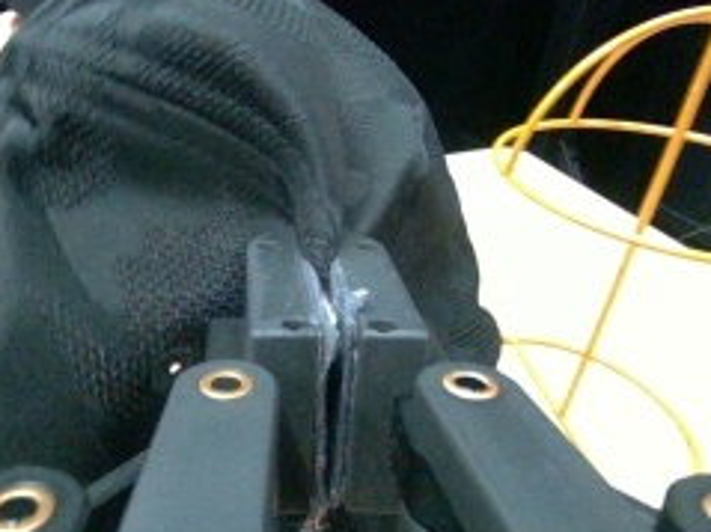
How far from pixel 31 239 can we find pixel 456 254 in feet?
0.327

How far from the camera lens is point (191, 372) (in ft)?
0.242

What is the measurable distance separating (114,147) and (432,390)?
7.4cm

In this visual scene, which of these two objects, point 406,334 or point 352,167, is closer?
point 406,334

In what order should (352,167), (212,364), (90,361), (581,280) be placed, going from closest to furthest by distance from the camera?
1. (212,364)
2. (90,361)
3. (352,167)
4. (581,280)

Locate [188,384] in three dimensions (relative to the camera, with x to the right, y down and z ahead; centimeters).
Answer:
(-1.9, 1.3, 7.1)

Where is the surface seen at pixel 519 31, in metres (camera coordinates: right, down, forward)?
(0.351, -0.515, 1.481)

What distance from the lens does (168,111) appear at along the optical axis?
0.369ft

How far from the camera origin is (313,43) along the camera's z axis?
162mm

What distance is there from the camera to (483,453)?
0.065 metres

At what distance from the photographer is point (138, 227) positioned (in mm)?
111

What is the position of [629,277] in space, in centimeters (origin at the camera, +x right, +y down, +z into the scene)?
(23.2, 1.0, 60.4)

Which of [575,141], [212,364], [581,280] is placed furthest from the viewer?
[575,141]

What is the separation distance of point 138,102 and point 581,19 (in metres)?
1.527

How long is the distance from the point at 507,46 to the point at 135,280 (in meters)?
1.508

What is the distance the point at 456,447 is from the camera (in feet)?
0.219

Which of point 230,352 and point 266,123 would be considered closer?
point 230,352

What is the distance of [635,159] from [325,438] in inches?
69.71

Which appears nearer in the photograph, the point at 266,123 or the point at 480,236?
the point at 266,123

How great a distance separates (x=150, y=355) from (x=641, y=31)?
0.278 metres

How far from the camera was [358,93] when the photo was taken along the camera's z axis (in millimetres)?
162

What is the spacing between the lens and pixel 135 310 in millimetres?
101

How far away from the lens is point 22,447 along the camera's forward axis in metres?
0.093
